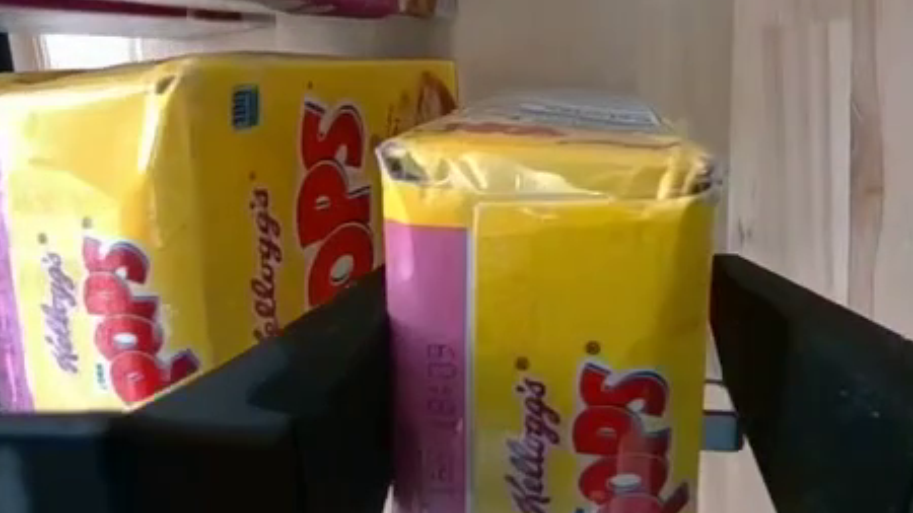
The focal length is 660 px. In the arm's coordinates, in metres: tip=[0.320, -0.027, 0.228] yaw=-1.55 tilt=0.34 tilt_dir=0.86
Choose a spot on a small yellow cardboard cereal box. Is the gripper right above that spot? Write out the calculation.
Small yellow cardboard cereal box: pixel (552, 331)
Where the gripper would land: (576, 286)
Gap right in the image ≈ 0.003 m
Gap up in the image ≈ 0.005 m, after correcting for the viewing angle (in raw pixels, the point is below the landing spot)
Image right, in the arm's axes = (cos(yaw), sin(yaw)) = (cos(-1.55), sin(-1.55)) = (0.021, -1.000)
Image up, in the arm's axes = (-sin(yaw), cos(yaw)) = (1.000, 0.021)
Move = gap right × image right + gap up × image up = 0.003 × (0.021, -1.000) + 0.005 × (1.000, 0.021) = (0.005, -0.003) m
New position = tip + move = (0.320, -0.027) + (0.005, -0.003) = (0.325, -0.030) m
Length of the move = √(0.005² + (-0.003)²) = 0.006 m
Lined up (within 0.02 m)? 0.006 < 0.02, so yes
